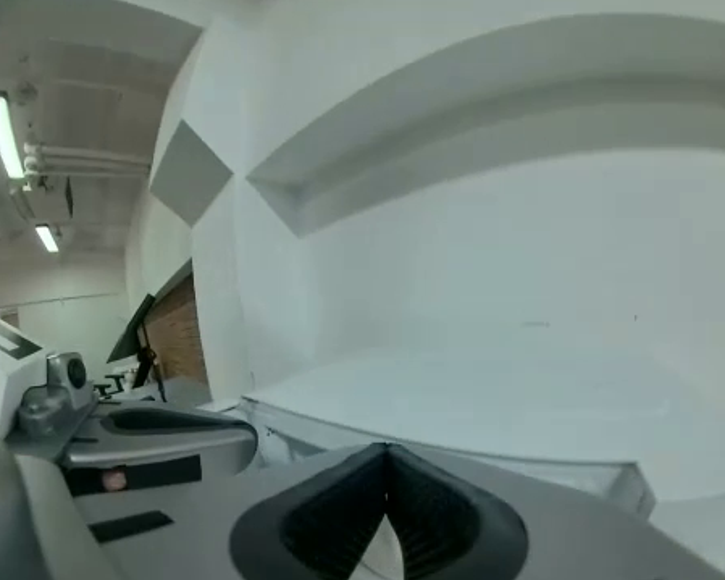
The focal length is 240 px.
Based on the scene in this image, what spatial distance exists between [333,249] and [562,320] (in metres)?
0.535

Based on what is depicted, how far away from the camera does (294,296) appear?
0.679 m

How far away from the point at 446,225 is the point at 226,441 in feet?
1.522

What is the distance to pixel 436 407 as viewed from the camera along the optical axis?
0.579ft

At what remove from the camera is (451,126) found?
1.433ft

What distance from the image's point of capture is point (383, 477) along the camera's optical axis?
9.0cm

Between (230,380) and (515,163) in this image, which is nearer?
(515,163)

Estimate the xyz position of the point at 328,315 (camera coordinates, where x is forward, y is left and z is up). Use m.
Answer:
(0.656, 0.092, -0.069)

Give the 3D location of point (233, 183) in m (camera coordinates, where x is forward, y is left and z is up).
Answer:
(0.593, 0.337, 0.280)

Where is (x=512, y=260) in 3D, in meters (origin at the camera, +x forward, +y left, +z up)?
(0.378, -0.258, 0.056)

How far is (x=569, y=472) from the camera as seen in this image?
0.078 m

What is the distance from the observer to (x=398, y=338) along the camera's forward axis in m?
0.525

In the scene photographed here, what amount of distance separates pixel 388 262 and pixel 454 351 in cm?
23.8

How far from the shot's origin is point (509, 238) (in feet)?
1.247

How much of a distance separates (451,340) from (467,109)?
47.1cm

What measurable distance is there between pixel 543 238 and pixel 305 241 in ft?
1.924

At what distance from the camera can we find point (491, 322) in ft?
1.316

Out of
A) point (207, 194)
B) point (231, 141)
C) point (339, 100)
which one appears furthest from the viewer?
point (207, 194)

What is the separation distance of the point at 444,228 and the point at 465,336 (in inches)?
8.45

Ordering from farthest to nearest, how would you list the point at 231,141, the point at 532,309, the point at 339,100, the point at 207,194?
1. the point at 207,194
2. the point at 231,141
3. the point at 339,100
4. the point at 532,309

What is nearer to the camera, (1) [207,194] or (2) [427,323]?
(2) [427,323]

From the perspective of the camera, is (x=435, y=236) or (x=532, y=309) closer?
(x=532, y=309)

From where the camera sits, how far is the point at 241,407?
24.8cm
